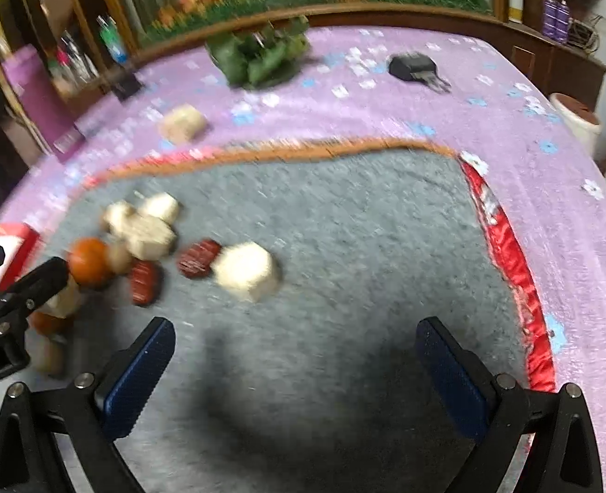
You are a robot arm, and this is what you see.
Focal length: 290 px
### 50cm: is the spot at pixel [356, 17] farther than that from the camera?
yes

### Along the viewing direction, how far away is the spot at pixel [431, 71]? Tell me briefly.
Maybe 26.5cm.

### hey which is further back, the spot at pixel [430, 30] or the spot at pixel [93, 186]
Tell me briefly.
The spot at pixel [430, 30] is further.

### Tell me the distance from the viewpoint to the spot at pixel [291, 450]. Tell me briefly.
Approximately 9.2cm.

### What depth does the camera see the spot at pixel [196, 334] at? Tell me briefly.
Looks like 12.7cm.

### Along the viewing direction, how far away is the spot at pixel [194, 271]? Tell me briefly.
It's 14.1cm away.

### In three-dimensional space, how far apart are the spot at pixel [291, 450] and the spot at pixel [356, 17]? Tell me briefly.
I get 127.9cm.

